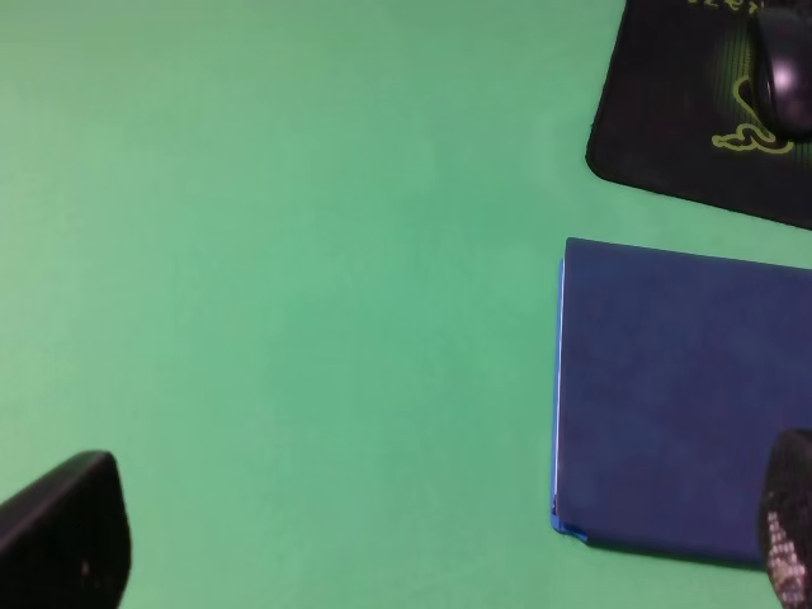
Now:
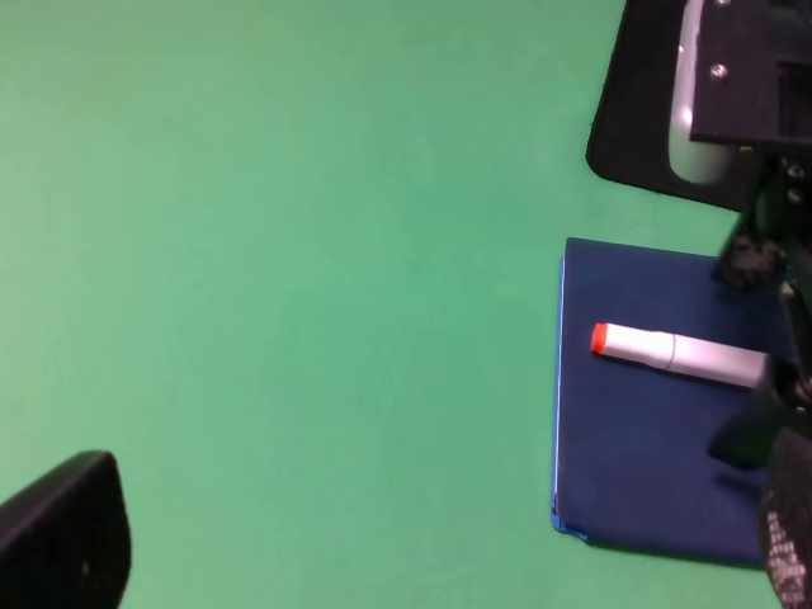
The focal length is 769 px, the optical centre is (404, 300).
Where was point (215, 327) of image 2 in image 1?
[213, 328]
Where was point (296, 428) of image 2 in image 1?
[295, 428]
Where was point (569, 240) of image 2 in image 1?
[569, 240]
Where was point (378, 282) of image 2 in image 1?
[378, 282]
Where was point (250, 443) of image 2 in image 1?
[249, 443]
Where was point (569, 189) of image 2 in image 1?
[568, 190]
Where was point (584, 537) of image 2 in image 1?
[584, 538]
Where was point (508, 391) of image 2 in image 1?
[508, 391]
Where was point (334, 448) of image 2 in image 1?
[333, 448]
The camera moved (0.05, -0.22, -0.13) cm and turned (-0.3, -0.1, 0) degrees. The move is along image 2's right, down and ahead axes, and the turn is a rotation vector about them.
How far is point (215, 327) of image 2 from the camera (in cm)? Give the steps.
Same point in image 1: (213, 328)
Lens distortion: small
Corrected for the turn = (213, 328) rotated by (0.3, 0.1, 0) degrees = (214, 324)
Parallax in y = 324 - 327 = -3 px, too small to triangulate
Depth by eye ≈ 40.3 cm
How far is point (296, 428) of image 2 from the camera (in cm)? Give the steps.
Same point in image 1: (295, 428)
Lens distortion: small
Corrected for the turn = (295, 428) rotated by (0.3, 0.1, 0) degrees = (296, 424)
Parallax in y = 424 - 428 = -4 px, too small to triangulate
Depth by eye ≈ 37.5 cm
